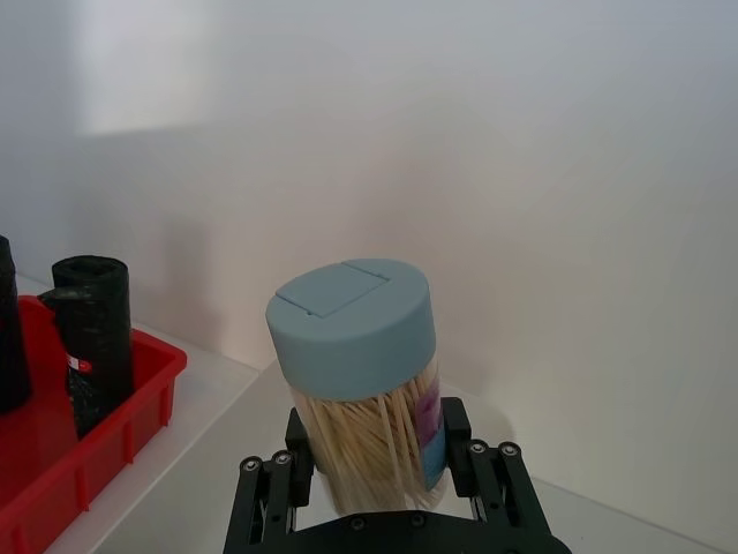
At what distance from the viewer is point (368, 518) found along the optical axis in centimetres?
10.9

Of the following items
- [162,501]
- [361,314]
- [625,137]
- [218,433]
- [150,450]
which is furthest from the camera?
[150,450]

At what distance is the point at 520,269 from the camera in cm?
38.5

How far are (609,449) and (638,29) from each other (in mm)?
355

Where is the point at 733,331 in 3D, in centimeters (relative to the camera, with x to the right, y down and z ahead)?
(28.9, 4.3, 35.4)

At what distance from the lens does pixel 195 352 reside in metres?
0.52

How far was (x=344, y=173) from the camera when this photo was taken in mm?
398

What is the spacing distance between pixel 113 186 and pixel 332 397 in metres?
0.46

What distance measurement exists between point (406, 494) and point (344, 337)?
0.188 feet

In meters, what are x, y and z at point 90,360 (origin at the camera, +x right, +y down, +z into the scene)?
(-0.205, 0.062, 0.334)

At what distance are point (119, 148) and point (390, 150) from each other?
279 mm

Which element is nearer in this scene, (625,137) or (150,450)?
(625,137)

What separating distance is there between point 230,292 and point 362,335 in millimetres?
400

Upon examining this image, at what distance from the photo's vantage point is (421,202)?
388mm

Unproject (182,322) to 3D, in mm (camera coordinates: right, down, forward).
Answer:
(-210, 51, 518)

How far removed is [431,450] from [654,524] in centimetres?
44.6

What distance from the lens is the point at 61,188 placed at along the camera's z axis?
0.49 m

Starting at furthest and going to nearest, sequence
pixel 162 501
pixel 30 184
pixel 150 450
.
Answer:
pixel 30 184 > pixel 150 450 > pixel 162 501

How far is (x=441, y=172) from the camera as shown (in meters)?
0.37

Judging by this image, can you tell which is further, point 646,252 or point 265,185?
point 265,185

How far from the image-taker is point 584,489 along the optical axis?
0.45 metres

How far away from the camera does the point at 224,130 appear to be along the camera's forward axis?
0.41 meters

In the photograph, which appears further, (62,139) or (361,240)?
(62,139)
